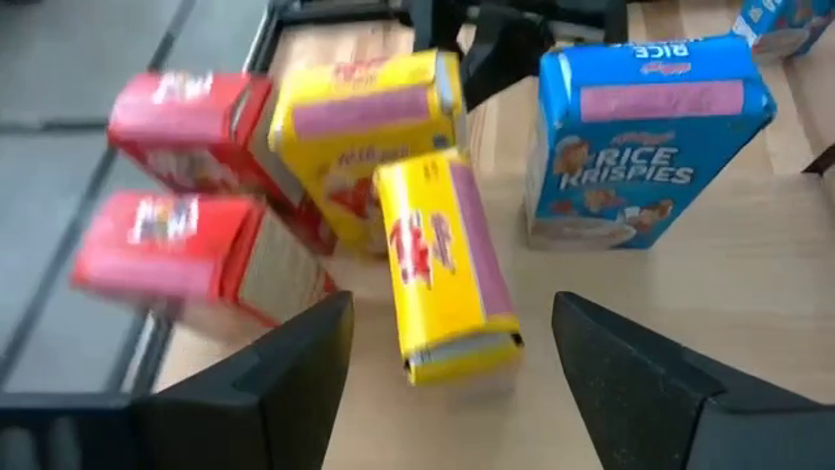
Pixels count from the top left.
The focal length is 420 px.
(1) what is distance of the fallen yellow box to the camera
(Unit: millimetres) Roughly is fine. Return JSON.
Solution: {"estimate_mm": 134}
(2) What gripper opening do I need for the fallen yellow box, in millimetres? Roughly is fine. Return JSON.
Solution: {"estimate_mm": 35}
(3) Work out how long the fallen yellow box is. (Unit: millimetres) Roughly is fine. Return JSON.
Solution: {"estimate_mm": 76}
